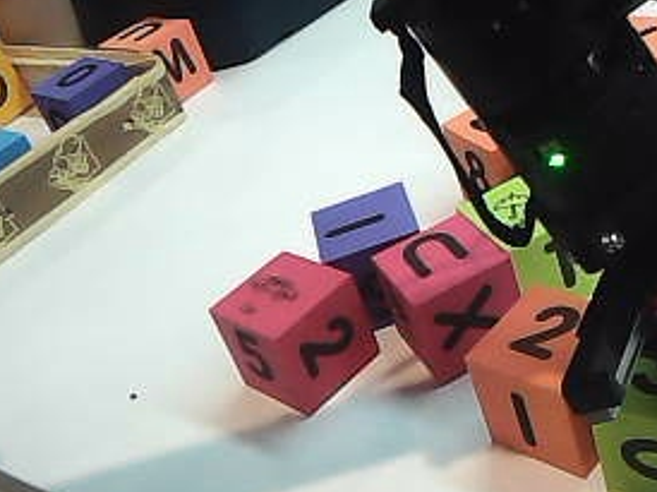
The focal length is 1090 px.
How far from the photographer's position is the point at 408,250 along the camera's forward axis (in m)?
0.514

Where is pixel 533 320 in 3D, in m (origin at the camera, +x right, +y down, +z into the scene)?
(0.084, 0.031, 0.444)

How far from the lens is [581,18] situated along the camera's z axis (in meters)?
0.306

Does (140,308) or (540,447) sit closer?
(540,447)

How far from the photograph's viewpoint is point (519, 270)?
0.499 metres

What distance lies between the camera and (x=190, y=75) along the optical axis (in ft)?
2.801

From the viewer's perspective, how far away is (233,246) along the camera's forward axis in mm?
666

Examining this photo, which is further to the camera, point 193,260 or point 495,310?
point 193,260

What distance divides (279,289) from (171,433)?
0.293 feet

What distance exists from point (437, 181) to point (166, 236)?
6.84 inches

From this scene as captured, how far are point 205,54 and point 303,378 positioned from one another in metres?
0.431

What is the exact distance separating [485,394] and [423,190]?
0.225m

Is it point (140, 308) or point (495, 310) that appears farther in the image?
point (140, 308)

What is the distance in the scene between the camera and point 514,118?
0.323 metres

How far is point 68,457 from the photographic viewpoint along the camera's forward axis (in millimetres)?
554

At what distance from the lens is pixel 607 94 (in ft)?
1.029

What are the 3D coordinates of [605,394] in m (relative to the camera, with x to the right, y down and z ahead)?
(0.078, 0.042, 0.301)
